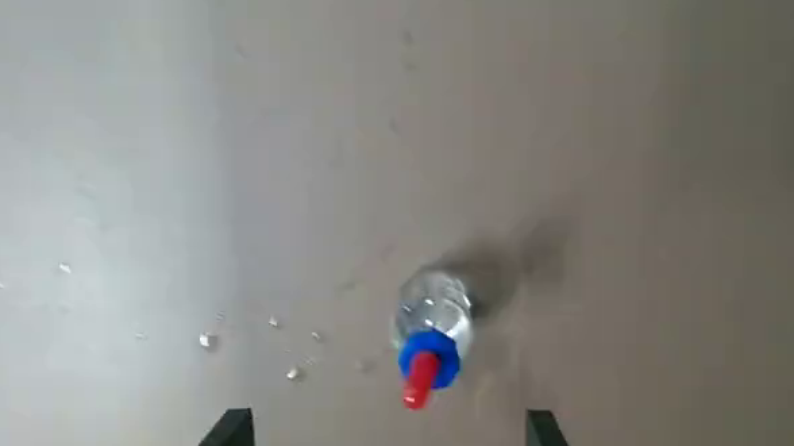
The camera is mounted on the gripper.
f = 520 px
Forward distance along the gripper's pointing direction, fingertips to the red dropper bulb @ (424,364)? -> ~134 millimetres
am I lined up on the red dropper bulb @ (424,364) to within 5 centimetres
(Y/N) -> Y
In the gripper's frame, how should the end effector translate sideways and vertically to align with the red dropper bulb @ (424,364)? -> 10 millimetres to the right, then 32 millimetres down
